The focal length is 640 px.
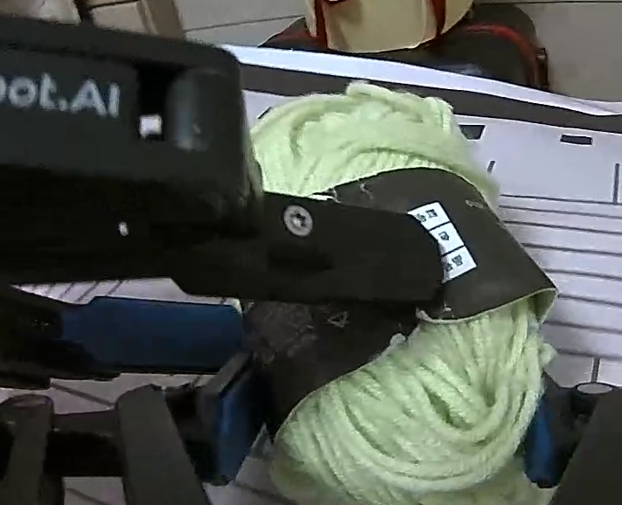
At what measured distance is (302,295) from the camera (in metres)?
0.104

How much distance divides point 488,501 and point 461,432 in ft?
0.073

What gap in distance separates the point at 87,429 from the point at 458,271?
0.074m

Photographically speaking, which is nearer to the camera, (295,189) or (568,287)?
(295,189)

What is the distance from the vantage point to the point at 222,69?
0.236ft

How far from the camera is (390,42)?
2.212 ft

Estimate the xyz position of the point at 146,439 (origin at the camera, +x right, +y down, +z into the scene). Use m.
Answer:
(-0.023, 0.025, 0.084)

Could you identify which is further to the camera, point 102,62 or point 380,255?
point 380,255

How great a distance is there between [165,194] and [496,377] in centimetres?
7.8

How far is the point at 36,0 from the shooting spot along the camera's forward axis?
1.127 metres

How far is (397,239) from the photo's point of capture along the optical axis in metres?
0.117

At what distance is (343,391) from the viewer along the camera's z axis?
12.6cm

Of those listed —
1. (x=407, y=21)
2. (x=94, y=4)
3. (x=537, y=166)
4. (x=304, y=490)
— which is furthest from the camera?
(x=94, y=4)

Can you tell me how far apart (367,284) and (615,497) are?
0.191 feet

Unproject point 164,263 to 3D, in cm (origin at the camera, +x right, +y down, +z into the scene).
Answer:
(-2.0, 0.2, 8.7)

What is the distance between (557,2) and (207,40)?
0.550 meters

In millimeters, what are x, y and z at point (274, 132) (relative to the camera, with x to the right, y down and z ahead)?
(-10, -32, 174)

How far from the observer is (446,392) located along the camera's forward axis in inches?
4.71

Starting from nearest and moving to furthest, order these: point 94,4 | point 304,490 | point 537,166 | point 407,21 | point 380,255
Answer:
point 380,255 → point 304,490 → point 537,166 → point 407,21 → point 94,4

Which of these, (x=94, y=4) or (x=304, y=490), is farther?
(x=94, y=4)

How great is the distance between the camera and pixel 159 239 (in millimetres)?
81

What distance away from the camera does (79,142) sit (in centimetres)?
6.3

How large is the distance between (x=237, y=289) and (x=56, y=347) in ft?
0.243
